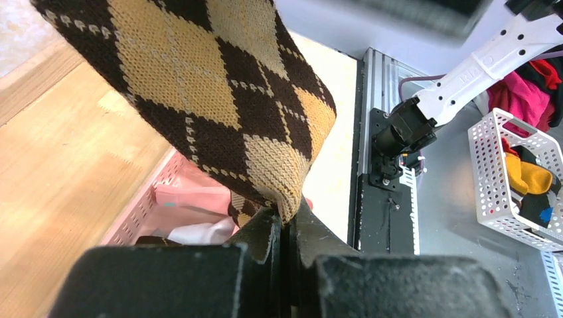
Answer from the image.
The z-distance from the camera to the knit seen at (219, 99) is 9.2 centimetres.
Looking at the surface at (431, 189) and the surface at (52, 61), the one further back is the surface at (431, 189).
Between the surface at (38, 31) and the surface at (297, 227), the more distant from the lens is the surface at (38, 31).
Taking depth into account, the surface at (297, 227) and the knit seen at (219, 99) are 4.8 centimetres apart.
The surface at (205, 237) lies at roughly 38.3 centimetres from the camera.
